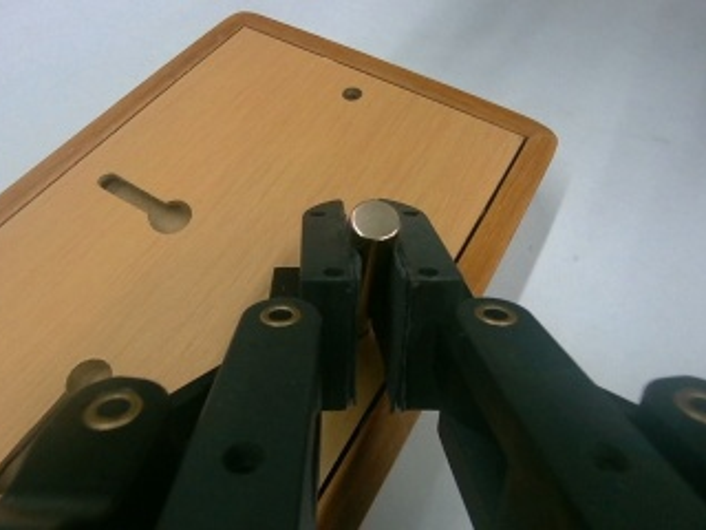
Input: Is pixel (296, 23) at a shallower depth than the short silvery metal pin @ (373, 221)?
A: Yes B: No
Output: B: No
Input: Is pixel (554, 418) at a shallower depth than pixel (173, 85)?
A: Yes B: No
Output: A: Yes
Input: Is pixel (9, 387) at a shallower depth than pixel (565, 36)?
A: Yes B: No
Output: A: Yes
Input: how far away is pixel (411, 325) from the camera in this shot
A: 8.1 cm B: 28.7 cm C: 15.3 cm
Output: A: 8.1 cm
